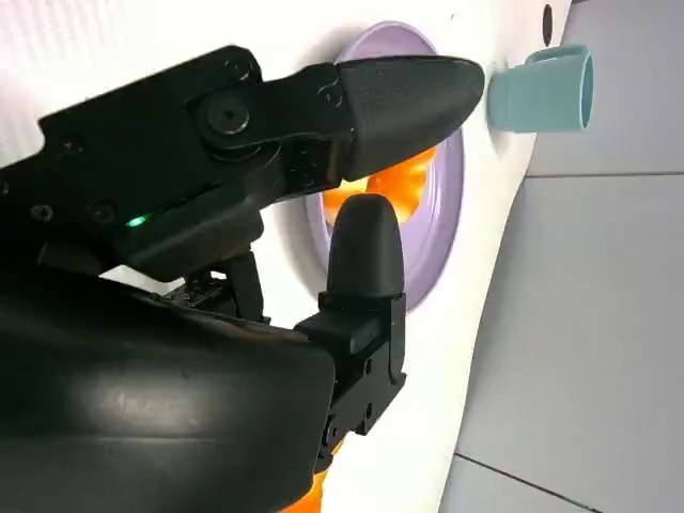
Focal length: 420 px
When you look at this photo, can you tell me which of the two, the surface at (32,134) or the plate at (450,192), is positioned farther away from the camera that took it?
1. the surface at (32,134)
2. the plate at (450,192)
2.
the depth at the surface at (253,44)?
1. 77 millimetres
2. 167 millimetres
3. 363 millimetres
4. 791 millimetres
2.
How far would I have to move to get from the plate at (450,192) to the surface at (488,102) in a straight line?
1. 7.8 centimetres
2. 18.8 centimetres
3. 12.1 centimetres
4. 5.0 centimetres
3.
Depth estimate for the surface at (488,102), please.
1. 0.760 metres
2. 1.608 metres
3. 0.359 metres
3.
